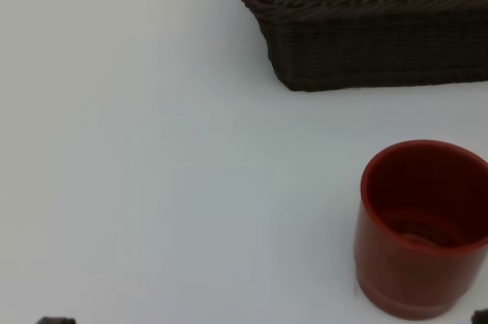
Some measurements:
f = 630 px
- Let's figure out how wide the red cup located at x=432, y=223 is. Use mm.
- approx. 79 millimeters
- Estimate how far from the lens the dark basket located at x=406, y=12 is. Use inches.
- approx. 18.8 inches
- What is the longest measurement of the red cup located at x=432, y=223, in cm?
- approx. 11.6 centimeters
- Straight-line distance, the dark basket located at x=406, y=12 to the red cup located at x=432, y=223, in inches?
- approx. 6.4 inches
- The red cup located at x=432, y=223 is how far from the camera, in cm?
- approx. 44.2 centimeters
